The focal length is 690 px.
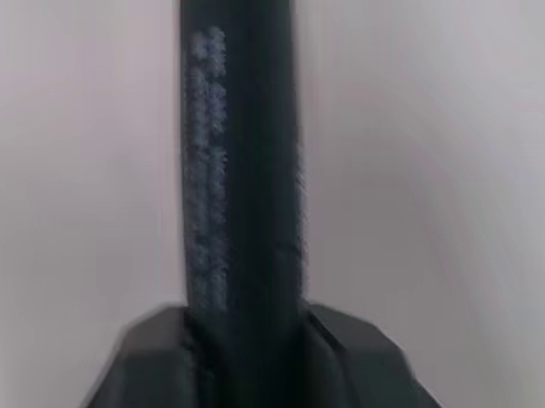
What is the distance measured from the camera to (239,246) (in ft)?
0.269

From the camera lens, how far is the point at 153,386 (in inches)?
2.60

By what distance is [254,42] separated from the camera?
8.7 centimetres

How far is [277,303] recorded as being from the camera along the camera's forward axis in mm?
81

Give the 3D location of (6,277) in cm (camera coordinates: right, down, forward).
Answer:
(-4.8, 1.3, 11.9)

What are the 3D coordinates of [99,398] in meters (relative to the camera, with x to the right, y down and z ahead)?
(-0.017, 0.020, 0.067)

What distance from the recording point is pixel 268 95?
0.087 m

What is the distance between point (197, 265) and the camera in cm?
8.4

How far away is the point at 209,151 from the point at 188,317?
0.067 ft

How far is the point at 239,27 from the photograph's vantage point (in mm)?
87

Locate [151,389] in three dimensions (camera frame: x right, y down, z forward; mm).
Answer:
(-12, 18, 66)

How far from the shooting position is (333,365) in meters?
0.073

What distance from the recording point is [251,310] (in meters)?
0.080
